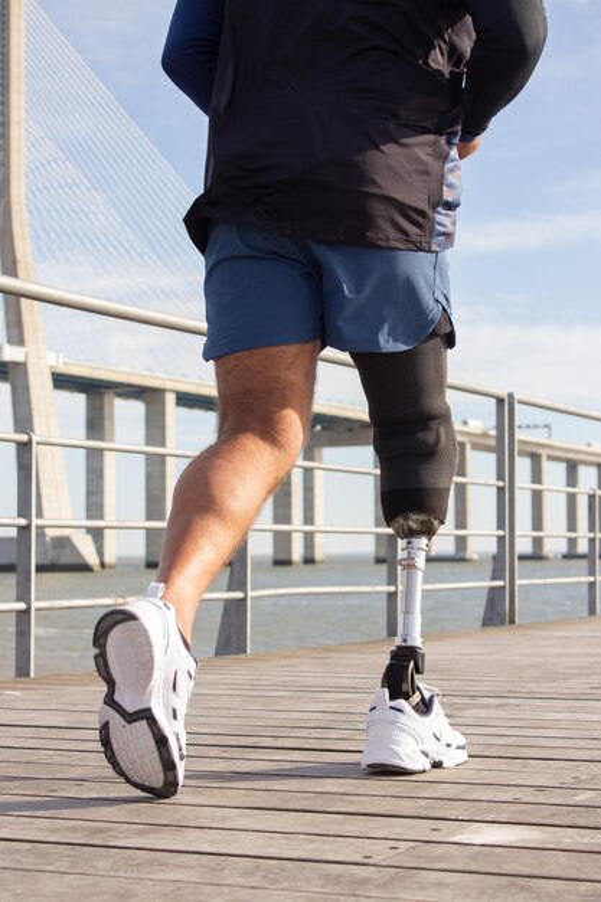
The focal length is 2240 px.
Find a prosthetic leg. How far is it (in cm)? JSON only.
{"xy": [414, 523], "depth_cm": 362.6}
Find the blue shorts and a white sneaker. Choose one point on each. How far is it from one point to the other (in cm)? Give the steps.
Blue shorts: at (319, 294), depth: about 340.1 cm
White sneaker: at (144, 692), depth: about 303.7 cm
Difference across the image: about 61.3 cm
Depth difference = 340.1 - 303.7 = 36.4 cm
Straight-line distance = sqrt(difference across the image^2 + depth difference^2) = sqrt(61.3^2 + 36.4^2) = 71.3 cm
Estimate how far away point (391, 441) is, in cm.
354.5
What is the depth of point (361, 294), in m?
3.354
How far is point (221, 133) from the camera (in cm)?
343.2
